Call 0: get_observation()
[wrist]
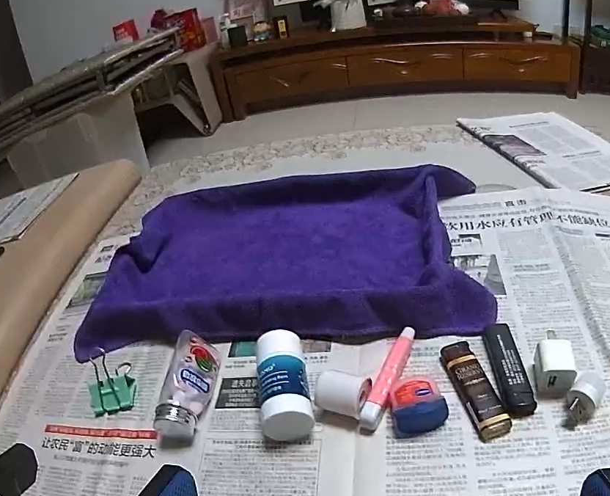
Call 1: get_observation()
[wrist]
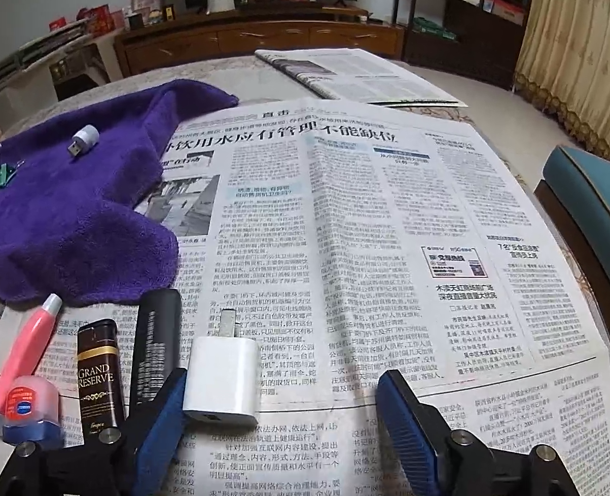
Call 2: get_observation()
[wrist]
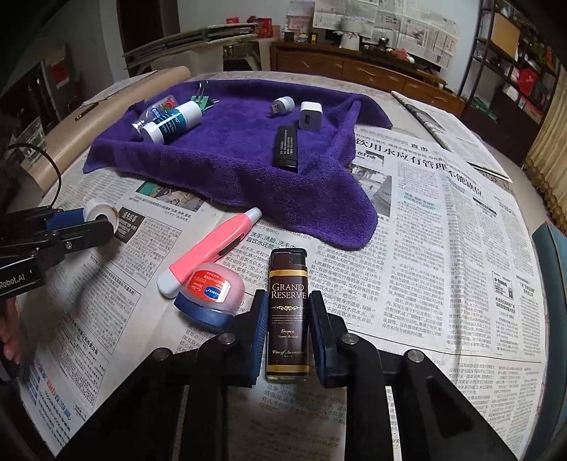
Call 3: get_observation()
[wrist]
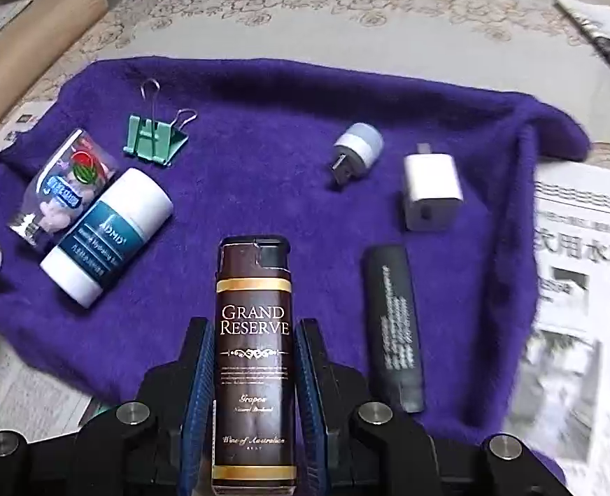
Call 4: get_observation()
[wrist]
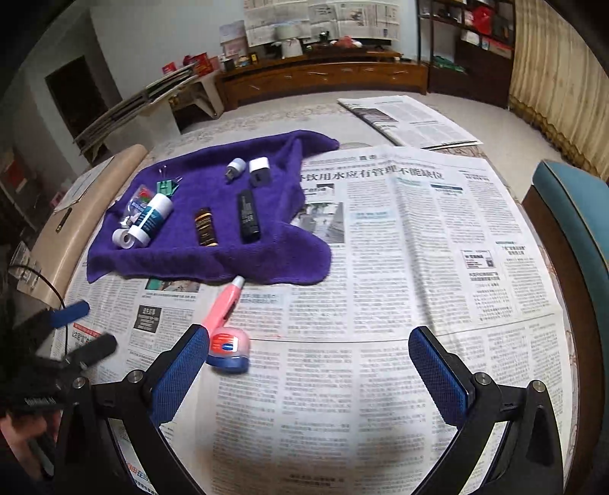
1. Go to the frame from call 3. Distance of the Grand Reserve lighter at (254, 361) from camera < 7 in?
Yes
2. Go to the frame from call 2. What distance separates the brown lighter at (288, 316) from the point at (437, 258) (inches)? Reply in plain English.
The vector from the brown lighter at (288, 316) to the point at (437, 258) has a length of 4.9 in.
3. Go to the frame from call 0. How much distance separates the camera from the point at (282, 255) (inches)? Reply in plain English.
Measured from the camera, the point at (282, 255) is 17.7 in away.
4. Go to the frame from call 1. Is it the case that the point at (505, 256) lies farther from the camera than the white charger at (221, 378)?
Yes
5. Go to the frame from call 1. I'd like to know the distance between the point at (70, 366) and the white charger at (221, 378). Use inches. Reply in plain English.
A straight line from the point at (70, 366) to the white charger at (221, 378) would be 3.6 in long.
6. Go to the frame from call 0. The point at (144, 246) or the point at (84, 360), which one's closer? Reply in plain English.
Of the point at (84, 360) and the point at (144, 246), the lower depth value goes to the point at (84, 360).
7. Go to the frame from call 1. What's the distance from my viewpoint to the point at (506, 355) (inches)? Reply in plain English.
The range from the camera to the point at (506, 355) is 4.9 in.
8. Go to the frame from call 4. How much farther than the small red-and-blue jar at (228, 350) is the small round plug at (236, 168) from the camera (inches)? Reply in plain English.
From the viewpoint, the small round plug at (236, 168) is farther than the small red-and-blue jar at (228, 350) by approximately 5.2 in.
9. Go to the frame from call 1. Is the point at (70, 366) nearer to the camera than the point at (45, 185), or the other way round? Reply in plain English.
Of the two, the point at (45, 185) and the point at (70, 366), the one nearest the camera is the point at (70, 366).
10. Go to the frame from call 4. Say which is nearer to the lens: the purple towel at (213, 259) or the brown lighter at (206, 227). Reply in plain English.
The nearer to the camera, of the purple towel at (213, 259) and the brown lighter at (206, 227), is the purple towel.
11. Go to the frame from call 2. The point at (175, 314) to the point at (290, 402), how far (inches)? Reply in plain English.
The vector from the point at (175, 314) to the point at (290, 402) has a length of 3.4 in.
